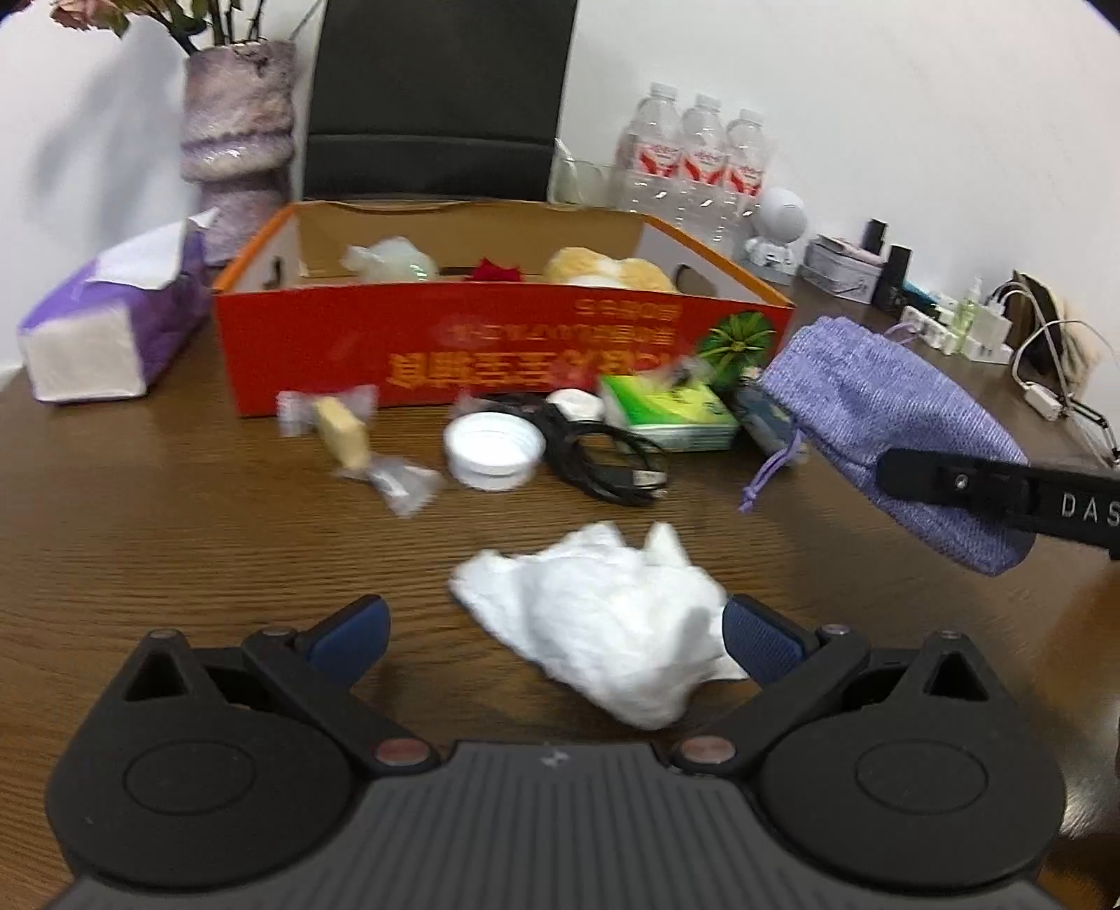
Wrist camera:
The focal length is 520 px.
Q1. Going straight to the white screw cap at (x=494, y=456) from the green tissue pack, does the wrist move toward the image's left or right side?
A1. Left

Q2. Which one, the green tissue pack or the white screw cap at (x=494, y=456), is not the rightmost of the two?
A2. The white screw cap

